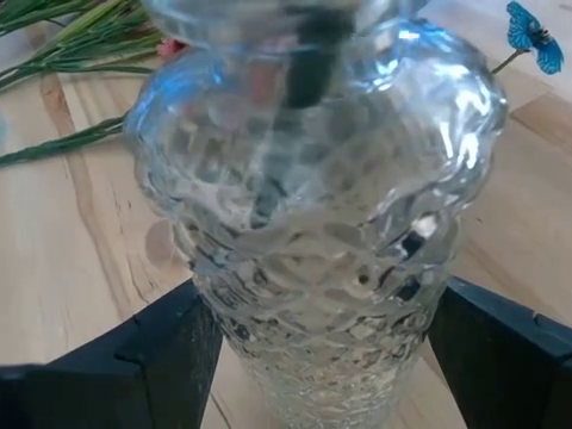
quick q: point [538, 89] under 10 centimeters from the cam?
=> no
Estimate the camera's range to point [24, 92].
=> 25.5 centimeters
Distance between point [24, 92] and point [205, 298] please
=> 25.2 centimeters
